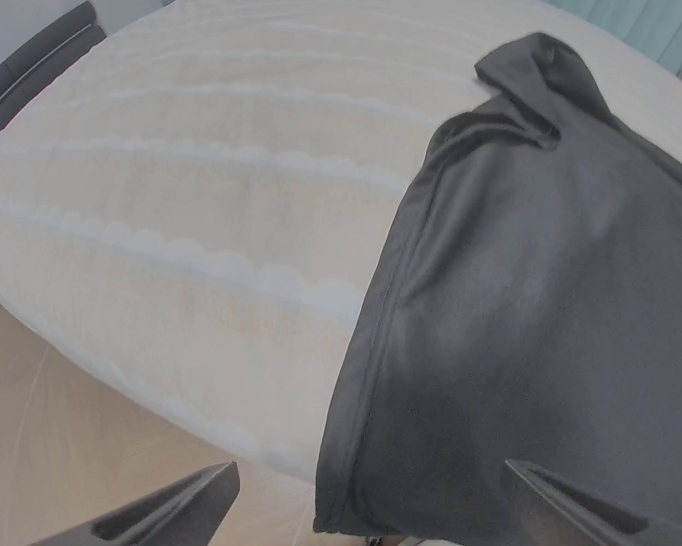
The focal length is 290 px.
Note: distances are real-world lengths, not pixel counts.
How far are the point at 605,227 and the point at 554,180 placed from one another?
0.046 m

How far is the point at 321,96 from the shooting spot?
206 mm

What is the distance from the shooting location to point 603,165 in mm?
171

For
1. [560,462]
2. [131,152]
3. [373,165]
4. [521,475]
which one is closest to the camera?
[521,475]

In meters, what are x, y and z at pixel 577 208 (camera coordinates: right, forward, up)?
(0.149, 0.149, 0.048)

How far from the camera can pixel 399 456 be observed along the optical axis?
0.095 m

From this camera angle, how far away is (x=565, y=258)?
131 mm

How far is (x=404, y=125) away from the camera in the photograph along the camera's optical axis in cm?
18.6

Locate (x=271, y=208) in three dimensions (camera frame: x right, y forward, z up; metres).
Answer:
(-0.037, 0.154, 0.035)

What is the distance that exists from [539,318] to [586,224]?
0.277 ft

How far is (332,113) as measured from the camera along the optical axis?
19.4cm

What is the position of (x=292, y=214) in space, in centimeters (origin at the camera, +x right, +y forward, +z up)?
(-2.5, 15.1, 3.1)

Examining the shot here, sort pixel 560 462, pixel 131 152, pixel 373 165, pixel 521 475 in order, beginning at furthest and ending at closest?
pixel 131 152 → pixel 373 165 → pixel 560 462 → pixel 521 475

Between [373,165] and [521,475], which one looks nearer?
[521,475]

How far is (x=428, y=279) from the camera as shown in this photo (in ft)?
0.422

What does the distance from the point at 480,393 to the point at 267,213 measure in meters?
0.135

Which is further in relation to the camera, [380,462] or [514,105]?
[514,105]

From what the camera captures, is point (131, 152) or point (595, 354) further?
point (131, 152)

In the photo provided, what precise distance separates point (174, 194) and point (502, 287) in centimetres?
19.1

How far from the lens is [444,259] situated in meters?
0.133

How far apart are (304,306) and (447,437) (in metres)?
0.082

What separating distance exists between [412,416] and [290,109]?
21.2cm

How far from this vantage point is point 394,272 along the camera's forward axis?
0.431ft
